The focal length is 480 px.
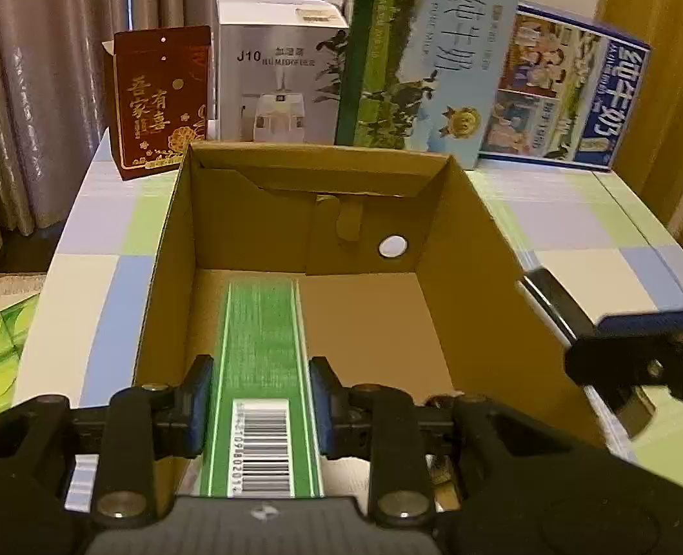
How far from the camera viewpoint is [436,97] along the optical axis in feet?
1.753

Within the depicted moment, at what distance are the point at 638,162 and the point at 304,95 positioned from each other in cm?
77.2

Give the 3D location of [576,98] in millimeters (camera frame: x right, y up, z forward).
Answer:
(353, 250, 608)

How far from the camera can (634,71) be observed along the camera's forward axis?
1.910 ft

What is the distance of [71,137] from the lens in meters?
1.345

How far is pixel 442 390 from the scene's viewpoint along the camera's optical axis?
14.46 inches

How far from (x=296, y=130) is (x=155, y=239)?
0.659 ft

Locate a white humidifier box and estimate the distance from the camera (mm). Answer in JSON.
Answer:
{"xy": [276, 78], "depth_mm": 470}

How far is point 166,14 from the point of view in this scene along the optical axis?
3.749 feet

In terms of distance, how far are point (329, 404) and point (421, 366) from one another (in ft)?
0.919

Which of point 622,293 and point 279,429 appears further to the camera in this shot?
point 622,293

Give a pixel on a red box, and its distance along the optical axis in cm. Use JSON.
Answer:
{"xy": [160, 104], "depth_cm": 46.3}

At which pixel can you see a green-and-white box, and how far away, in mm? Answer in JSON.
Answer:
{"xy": [262, 356], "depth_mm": 139}

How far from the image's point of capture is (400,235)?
1.385ft

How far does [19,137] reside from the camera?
1.250 metres

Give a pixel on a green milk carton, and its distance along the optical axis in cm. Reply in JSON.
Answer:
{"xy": [424, 53], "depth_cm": 48.9}

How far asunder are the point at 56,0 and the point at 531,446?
1.534 metres

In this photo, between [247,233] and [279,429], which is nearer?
[279,429]

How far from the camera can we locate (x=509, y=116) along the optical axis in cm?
61.8

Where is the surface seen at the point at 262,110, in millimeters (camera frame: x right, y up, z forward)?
(-83, 181, 493)

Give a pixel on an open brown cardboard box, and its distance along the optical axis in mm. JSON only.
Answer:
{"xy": [476, 253], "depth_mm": 339}

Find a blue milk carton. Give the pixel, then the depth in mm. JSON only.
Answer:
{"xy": [565, 92], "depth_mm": 600}

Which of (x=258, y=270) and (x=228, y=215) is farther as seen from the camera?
(x=258, y=270)
